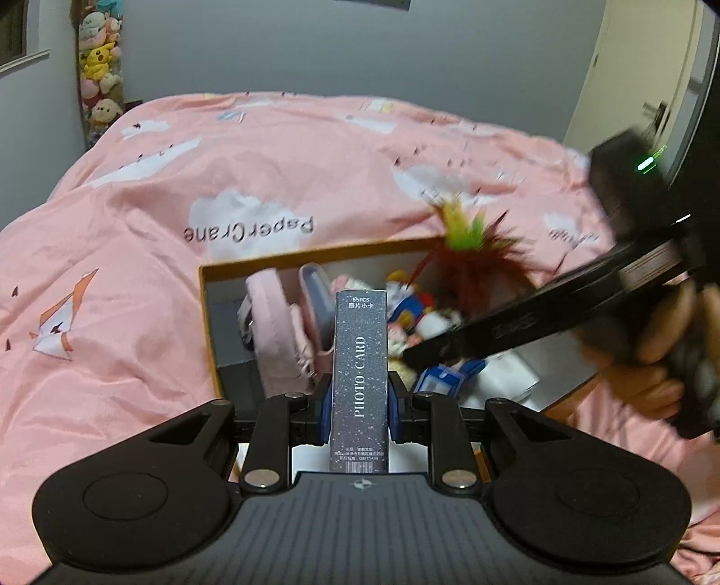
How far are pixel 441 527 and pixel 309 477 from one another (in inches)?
1.13

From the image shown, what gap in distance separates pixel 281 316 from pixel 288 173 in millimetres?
246

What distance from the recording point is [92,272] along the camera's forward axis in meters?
0.26

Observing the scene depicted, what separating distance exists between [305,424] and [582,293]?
12.2cm

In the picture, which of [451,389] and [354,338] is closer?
[354,338]

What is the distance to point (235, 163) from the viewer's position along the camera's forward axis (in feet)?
1.24

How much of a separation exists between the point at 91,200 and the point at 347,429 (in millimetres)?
415

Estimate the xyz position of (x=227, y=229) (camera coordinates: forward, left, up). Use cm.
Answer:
(35.8, 15.6, 7.8)

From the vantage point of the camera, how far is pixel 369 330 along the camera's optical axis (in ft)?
0.47

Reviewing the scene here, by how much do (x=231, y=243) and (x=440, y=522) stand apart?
0.36 metres

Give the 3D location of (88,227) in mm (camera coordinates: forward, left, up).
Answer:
(285, 319, 82)

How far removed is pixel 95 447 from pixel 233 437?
169mm

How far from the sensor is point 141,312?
0.832 ft

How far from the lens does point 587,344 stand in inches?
6.39

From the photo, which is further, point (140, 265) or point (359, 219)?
point (359, 219)

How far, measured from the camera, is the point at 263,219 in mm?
373

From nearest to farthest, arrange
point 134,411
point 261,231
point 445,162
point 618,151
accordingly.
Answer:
point 618,151
point 134,411
point 261,231
point 445,162

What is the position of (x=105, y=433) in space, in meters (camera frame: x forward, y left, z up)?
(0.167, 0.179, -0.092)

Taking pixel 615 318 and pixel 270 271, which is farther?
pixel 270 271

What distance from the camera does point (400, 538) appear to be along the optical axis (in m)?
0.04

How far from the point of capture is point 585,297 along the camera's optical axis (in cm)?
12.5

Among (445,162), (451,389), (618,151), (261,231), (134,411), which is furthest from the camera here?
(445,162)

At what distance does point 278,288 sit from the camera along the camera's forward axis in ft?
0.76
